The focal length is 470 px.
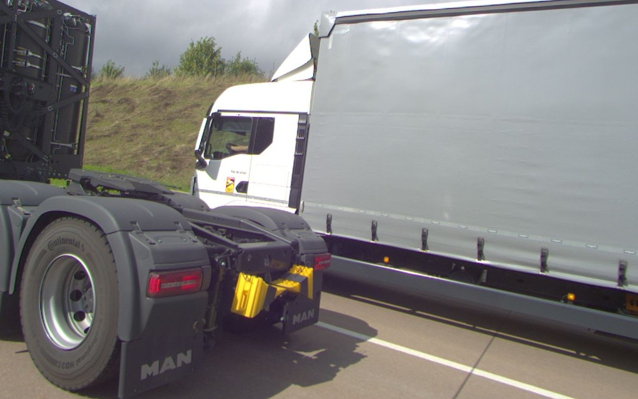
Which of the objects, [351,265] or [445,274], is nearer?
[351,265]

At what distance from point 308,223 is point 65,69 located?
3.50 m

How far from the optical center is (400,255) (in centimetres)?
440

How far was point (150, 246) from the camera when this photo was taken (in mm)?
2931

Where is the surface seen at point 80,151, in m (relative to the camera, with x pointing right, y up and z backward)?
(-2.83, 0.55, -5.36)

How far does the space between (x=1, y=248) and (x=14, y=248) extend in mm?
234

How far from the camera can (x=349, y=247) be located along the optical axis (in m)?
3.80

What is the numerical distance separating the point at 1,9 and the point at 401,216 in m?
5.06

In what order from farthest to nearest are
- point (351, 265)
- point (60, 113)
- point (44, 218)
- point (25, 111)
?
point (60, 113) > point (25, 111) > point (351, 265) > point (44, 218)

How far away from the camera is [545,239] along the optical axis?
526 cm

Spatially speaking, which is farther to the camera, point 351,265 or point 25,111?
point 25,111

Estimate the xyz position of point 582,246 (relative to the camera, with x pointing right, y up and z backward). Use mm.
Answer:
(2730, -463, -5114)

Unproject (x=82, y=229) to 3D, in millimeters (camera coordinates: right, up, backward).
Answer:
(-1468, -181, -2817)

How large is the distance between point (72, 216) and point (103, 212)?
242 mm

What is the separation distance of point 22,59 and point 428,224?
16.1 feet

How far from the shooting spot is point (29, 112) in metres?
4.72

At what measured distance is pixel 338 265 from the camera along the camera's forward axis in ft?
12.5

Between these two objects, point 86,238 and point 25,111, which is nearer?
point 86,238

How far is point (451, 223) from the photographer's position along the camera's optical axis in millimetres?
5682

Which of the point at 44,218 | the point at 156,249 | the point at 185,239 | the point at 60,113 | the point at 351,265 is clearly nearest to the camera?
the point at 185,239

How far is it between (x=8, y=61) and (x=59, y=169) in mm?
1200

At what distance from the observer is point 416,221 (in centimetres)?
588

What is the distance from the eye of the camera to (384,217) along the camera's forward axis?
6084 millimetres
